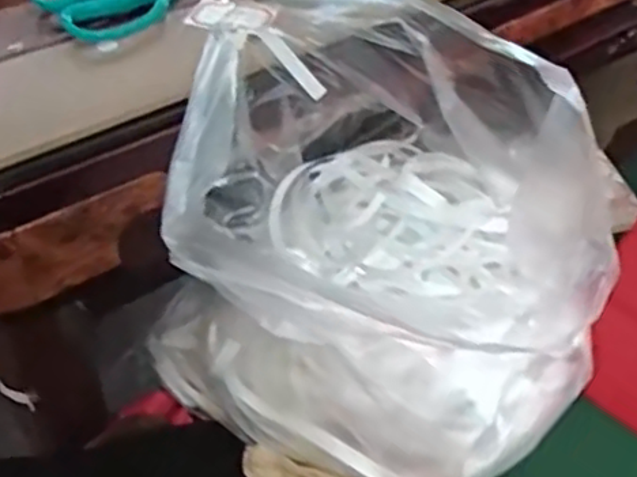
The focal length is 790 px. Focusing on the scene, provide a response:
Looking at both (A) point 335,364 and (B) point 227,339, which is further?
(B) point 227,339

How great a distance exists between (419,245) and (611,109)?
0.457 metres

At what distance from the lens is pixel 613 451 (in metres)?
0.582

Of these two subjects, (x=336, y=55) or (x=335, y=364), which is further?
(x=336, y=55)

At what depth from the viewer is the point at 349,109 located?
1.816 feet

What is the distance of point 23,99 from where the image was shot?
46.0 cm

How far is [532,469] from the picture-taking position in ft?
1.848

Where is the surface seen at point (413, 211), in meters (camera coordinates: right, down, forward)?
(0.061, -0.019, 0.518)

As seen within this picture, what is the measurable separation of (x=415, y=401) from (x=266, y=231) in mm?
141

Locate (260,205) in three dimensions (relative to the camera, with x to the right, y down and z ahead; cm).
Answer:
(-3.4, -1.9, 45.4)

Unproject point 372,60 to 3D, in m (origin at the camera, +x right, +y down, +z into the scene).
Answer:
(0.036, -0.123, 0.536)

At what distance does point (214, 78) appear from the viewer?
447mm

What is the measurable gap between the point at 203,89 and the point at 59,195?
0.339ft

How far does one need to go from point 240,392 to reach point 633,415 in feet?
0.960

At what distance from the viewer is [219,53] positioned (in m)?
0.467

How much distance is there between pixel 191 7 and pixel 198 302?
0.212 metres

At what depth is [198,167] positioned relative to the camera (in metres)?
0.422

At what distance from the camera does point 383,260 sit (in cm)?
49.4

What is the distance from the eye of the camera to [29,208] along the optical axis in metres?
0.441
